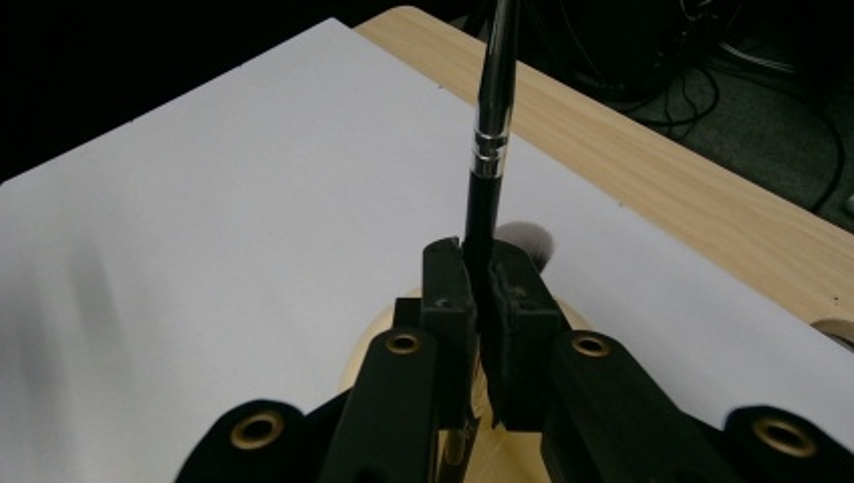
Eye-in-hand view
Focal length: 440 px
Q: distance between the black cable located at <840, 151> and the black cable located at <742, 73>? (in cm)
approx. 38.4 centimeters
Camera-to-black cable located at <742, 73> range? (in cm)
approx. 138.2 centimeters
